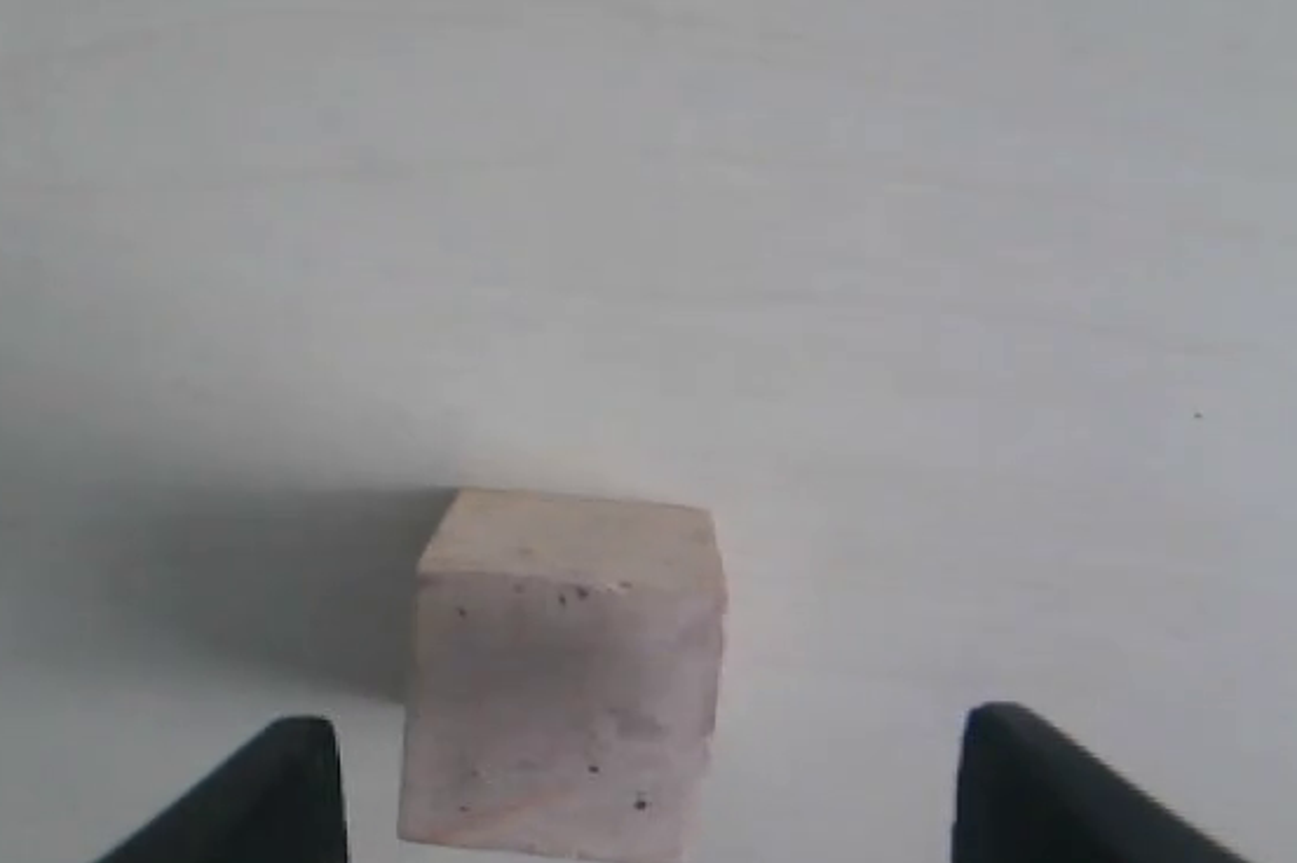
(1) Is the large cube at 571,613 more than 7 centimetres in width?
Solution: no
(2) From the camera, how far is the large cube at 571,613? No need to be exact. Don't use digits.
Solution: fourteen centimetres
